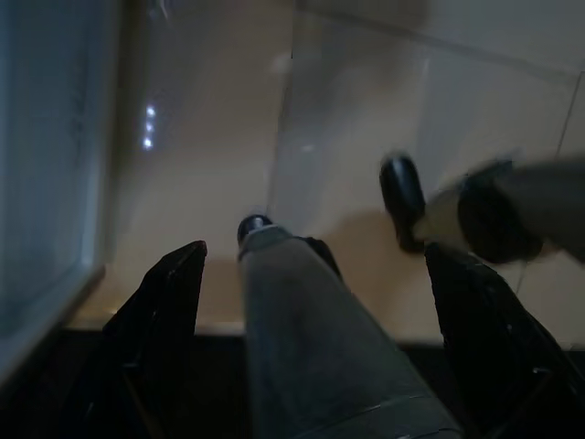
Q1. depth of the spot at pixel (255,187)
A1. 608 mm.

Q2. From the camera, how far is the spot at pixel (426,48)?
A2. 617 mm.

Q3. For this image, determine the depth of the spot at pixel (527,339).
A3. 71 mm.

